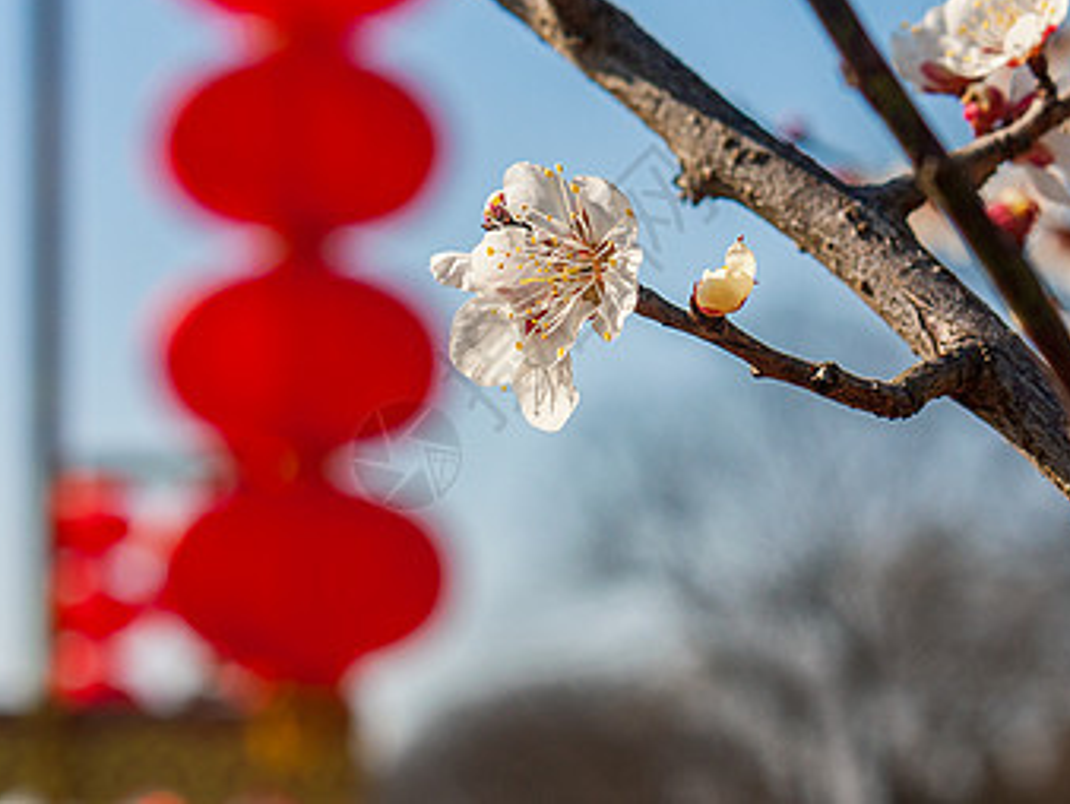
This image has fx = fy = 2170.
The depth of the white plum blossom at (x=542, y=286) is 26.2cm.
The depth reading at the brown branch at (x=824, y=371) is 23.1cm.
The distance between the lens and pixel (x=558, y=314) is 25.9cm.
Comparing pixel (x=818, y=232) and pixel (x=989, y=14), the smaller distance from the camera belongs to pixel (x=818, y=232).
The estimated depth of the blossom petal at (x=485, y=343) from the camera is 26.1cm.
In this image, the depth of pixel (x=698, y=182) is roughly 27.8cm.
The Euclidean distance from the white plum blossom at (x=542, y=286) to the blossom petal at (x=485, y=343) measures 1.0cm.
